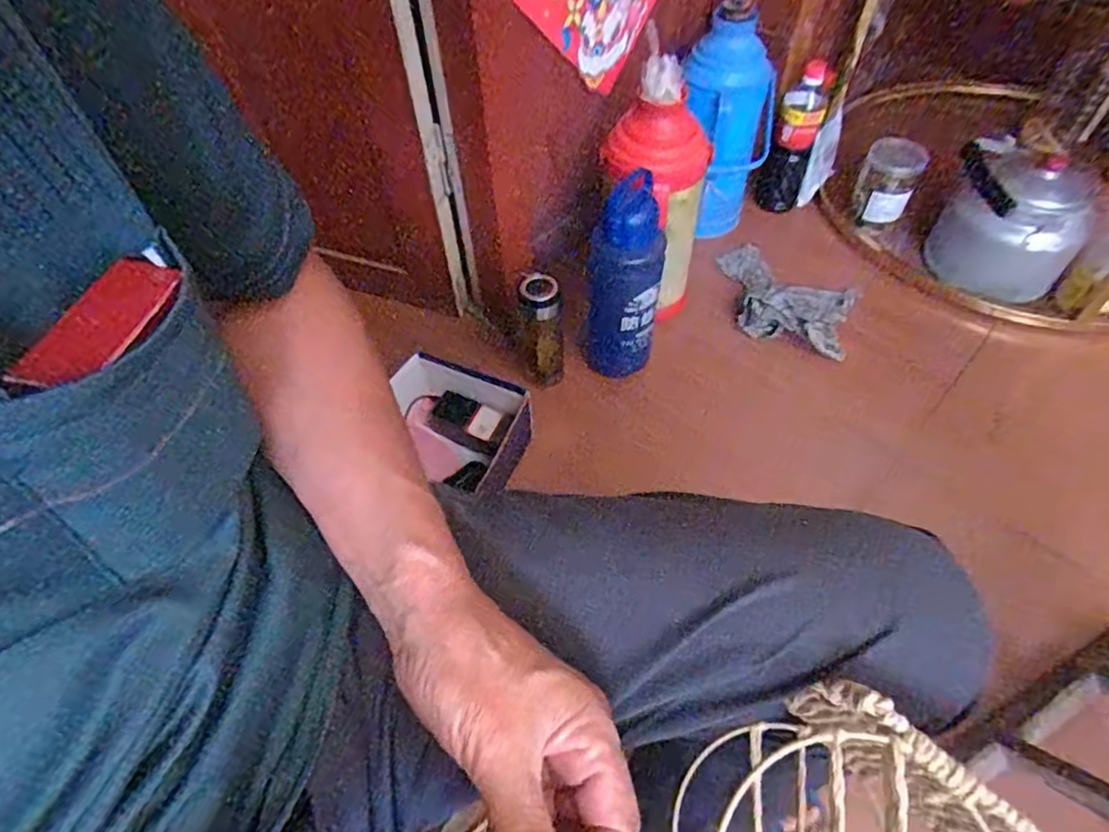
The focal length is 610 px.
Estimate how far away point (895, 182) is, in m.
1.069
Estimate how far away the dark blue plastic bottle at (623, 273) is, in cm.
88.0
